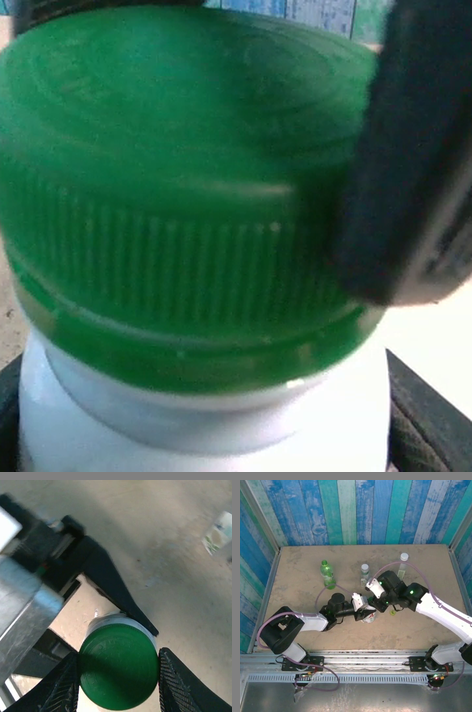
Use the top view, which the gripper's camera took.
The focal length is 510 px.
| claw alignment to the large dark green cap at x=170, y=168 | left by 0.00 meters; up by 0.06 meters |
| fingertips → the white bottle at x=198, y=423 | 0.04 meters |
